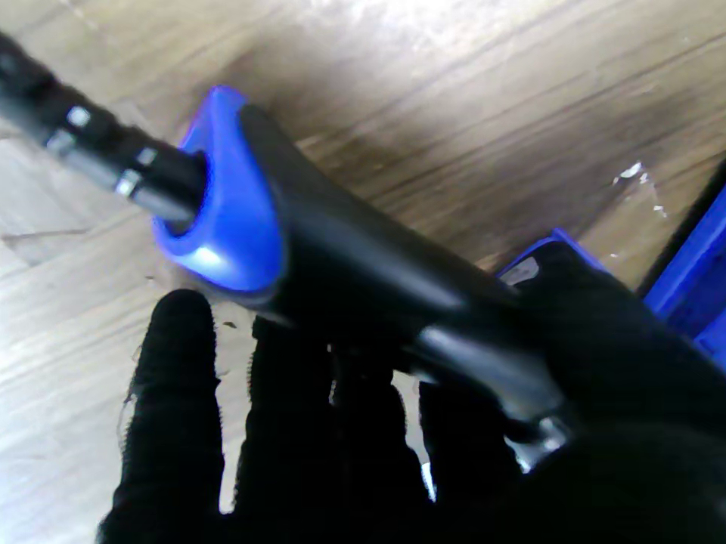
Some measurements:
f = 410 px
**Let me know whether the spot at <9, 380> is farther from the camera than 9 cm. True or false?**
True.

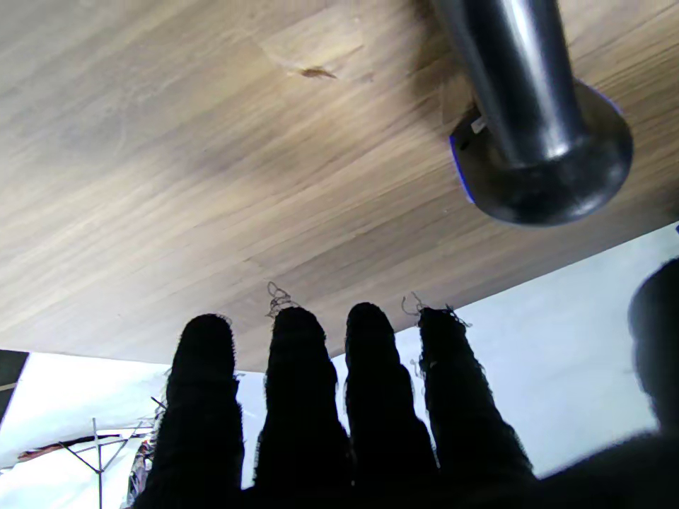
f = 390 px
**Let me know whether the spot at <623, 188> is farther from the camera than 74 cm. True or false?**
False.

